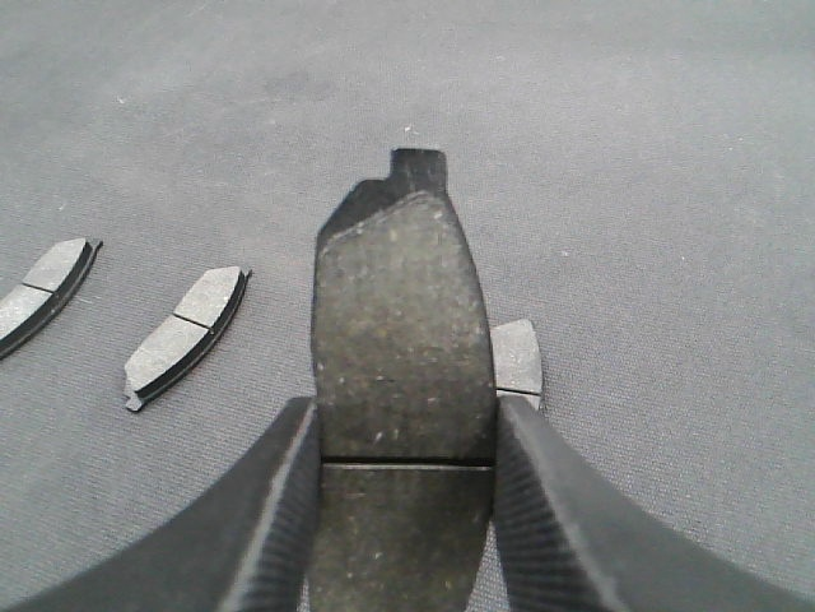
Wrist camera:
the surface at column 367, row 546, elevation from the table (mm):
197
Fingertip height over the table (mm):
207
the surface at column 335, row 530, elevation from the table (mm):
200
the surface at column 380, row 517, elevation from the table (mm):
201
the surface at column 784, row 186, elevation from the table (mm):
0
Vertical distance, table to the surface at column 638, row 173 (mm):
0
